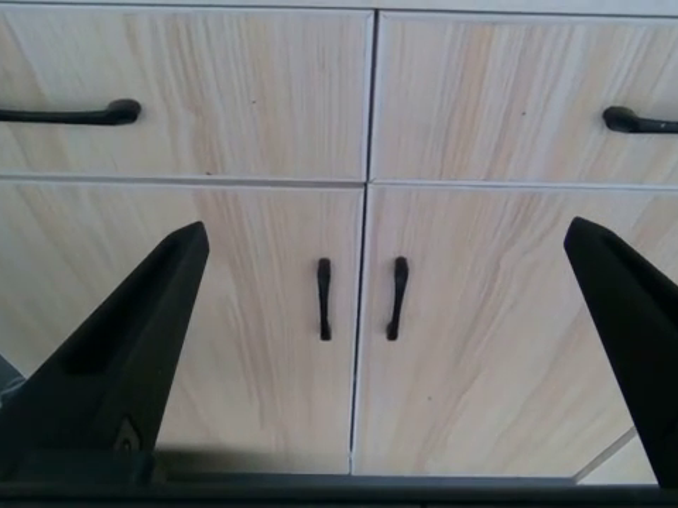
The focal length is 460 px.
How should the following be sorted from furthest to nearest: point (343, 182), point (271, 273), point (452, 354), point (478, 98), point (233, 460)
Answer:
point (233, 460) → point (452, 354) → point (271, 273) → point (343, 182) → point (478, 98)

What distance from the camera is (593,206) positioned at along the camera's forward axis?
41.2 centimetres

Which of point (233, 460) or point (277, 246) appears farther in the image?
point (233, 460)

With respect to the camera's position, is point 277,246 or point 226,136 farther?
point 277,246

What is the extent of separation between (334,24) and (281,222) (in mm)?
183

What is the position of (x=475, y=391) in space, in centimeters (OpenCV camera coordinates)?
(21.4, 21.6, 71.9)

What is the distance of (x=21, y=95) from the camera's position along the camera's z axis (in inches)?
12.61

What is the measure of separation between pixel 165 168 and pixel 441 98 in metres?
0.22

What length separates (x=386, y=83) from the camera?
0.31 m

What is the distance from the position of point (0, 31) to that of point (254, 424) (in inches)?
27.97

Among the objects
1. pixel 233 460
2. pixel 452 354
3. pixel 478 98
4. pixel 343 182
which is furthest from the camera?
pixel 233 460

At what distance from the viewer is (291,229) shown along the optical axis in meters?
0.42

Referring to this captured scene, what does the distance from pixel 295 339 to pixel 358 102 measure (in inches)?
13.64

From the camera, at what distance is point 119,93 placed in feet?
1.04

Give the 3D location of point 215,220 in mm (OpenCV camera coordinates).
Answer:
(-110, -29, 417)

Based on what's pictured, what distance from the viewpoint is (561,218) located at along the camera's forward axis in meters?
0.42

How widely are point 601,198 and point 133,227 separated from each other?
42.1 centimetres

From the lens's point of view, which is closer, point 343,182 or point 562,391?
point 343,182

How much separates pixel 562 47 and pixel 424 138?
0.355 feet

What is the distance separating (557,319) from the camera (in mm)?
558

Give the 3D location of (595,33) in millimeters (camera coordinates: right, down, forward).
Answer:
(163, -141, 287)

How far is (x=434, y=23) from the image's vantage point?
0.28 metres

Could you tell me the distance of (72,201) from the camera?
1.315 feet
